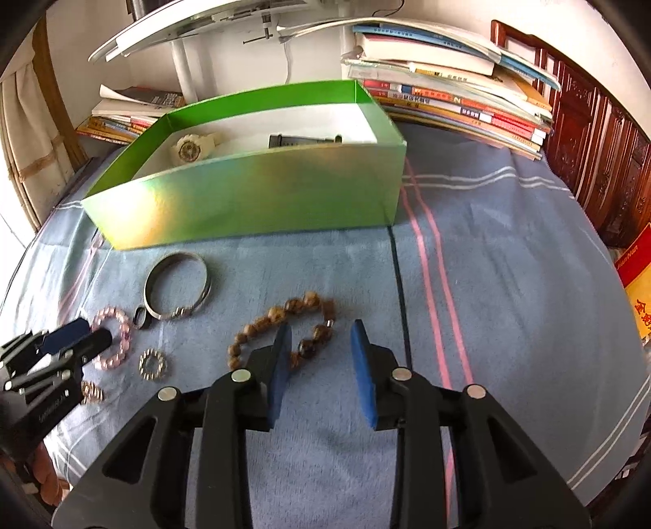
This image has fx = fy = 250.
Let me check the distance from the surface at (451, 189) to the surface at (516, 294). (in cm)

12.0 centimetres

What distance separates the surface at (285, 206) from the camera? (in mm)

173 millimetres

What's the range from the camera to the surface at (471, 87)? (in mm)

223 millimetres

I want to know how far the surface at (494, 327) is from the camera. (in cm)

13.5 centimetres

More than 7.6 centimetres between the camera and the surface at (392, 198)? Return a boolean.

true

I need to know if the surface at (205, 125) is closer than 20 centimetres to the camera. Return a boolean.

false

